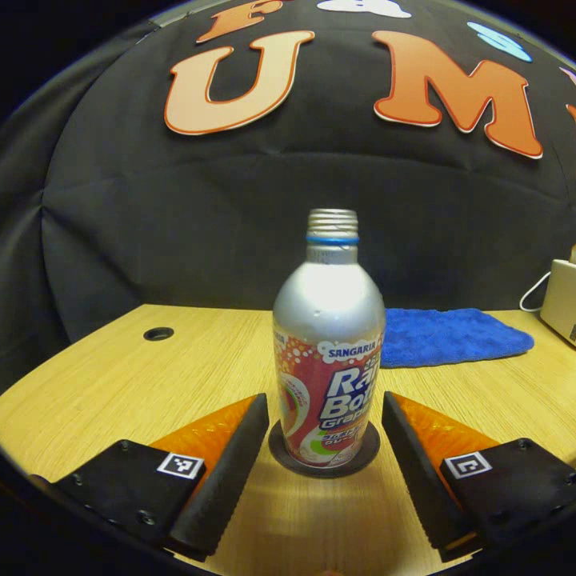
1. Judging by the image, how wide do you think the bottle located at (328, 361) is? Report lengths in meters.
0.051 m
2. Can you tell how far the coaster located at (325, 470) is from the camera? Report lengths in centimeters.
14.8 cm
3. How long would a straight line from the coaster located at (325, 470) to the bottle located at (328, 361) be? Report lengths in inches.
4.8 in
